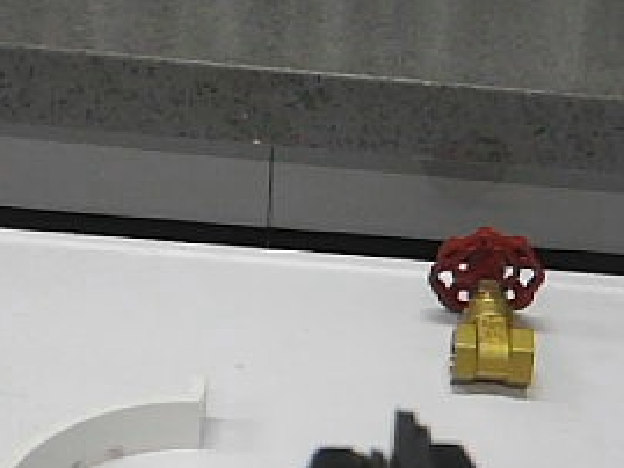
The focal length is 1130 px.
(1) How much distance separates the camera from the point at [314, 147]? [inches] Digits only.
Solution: 22.3
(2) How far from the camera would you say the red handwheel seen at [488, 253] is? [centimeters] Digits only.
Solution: 50.7
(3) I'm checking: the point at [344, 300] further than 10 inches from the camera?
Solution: yes
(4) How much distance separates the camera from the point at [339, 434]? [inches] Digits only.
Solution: 17.6
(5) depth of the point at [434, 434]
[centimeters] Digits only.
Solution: 44.9
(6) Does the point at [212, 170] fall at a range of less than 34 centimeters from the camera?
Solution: no
